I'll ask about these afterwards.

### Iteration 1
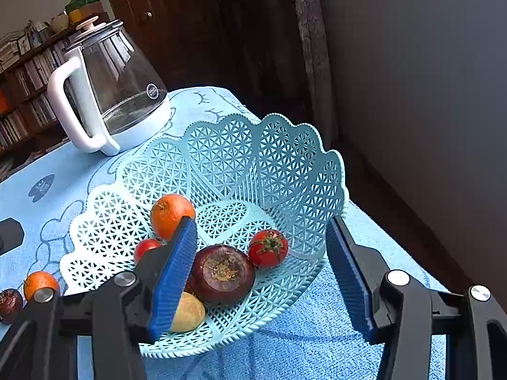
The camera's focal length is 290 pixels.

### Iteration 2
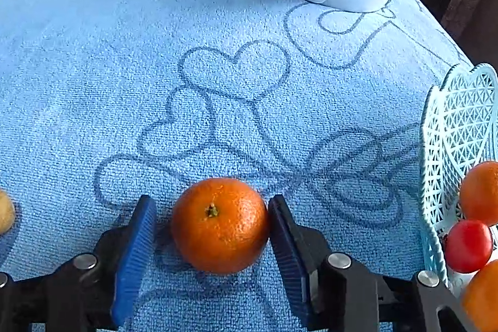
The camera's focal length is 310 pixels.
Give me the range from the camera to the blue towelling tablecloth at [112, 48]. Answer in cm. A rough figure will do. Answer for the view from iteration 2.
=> Around 21 cm.
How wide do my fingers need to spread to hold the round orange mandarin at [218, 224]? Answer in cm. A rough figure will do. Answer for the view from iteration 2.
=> Around 4 cm.
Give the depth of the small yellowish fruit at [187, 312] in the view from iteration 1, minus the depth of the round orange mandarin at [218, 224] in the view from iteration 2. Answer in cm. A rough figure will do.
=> 4 cm.
